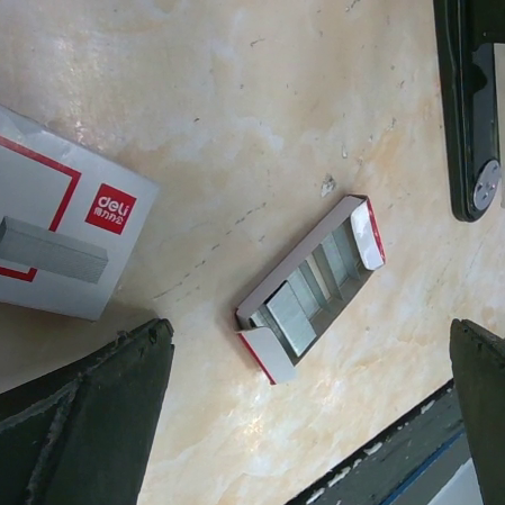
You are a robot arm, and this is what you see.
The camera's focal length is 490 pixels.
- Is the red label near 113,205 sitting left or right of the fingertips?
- Easy: left.
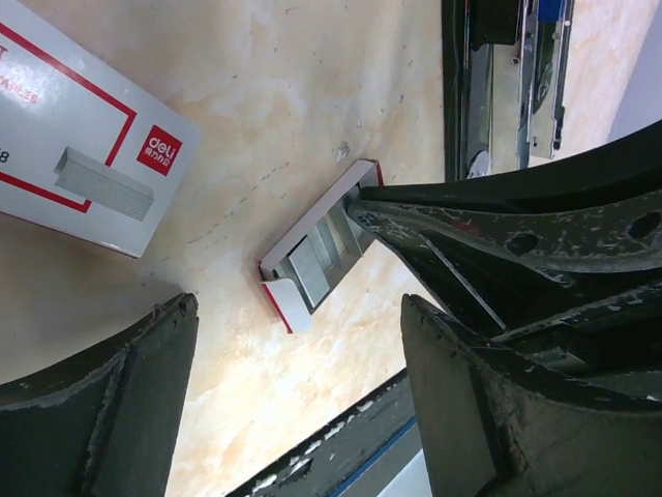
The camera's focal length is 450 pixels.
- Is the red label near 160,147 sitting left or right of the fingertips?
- Easy: left.
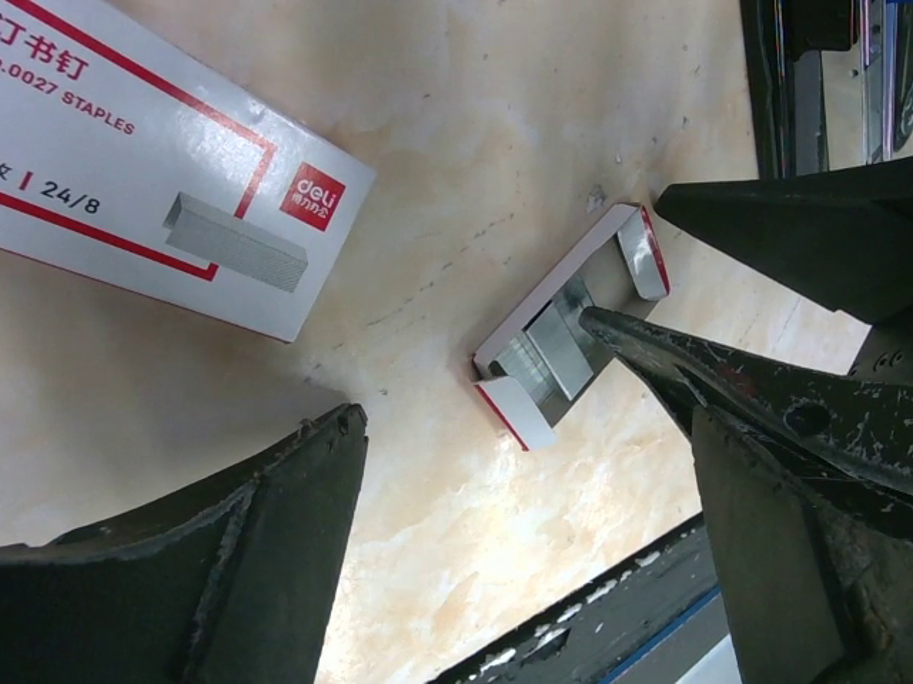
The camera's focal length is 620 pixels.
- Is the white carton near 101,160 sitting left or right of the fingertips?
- Easy: left.
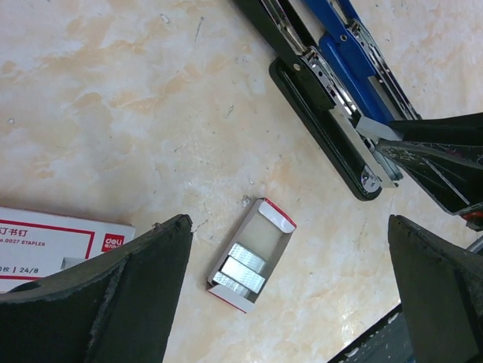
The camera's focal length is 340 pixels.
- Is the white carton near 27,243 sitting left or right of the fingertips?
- Easy: left.
